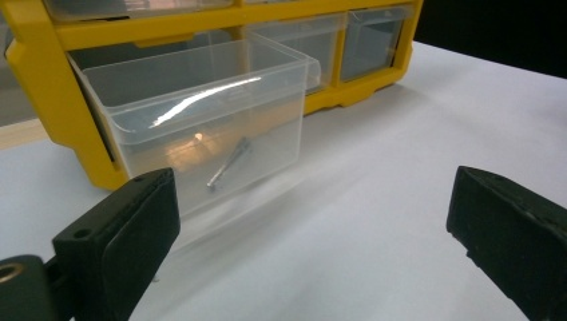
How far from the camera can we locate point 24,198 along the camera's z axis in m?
0.22

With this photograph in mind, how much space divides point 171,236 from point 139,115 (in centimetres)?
6.2

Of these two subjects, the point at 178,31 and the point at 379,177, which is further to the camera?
the point at 379,177

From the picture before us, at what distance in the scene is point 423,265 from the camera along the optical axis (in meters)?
0.18

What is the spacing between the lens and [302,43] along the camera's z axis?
0.28m

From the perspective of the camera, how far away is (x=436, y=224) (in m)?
0.21

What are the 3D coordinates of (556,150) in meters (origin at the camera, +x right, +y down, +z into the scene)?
(0.279, -0.010, 0.294)

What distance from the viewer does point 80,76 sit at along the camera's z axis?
0.15 meters

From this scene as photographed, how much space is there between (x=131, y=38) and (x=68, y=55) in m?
0.04

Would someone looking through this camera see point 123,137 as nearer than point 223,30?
Yes

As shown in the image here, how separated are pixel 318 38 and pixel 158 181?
250 mm

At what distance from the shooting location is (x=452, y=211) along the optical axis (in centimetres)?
9.0

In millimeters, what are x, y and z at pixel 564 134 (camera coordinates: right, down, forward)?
(310, -29, 318)

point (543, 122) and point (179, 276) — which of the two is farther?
point (543, 122)

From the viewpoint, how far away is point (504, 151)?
288 millimetres

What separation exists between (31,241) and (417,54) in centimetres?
58.5

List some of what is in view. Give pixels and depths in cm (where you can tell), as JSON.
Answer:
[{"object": "pulled-out clear drawer", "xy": [201, 121]}, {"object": "screw", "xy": [228, 162], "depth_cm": 18.2}]

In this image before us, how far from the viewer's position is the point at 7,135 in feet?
1.05
